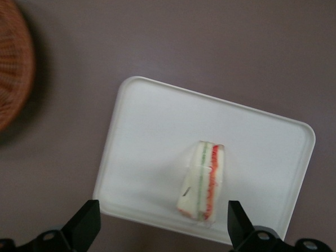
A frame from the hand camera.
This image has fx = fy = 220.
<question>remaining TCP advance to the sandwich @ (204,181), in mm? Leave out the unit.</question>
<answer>204</answer>
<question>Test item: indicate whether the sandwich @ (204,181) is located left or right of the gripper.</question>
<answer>right</answer>
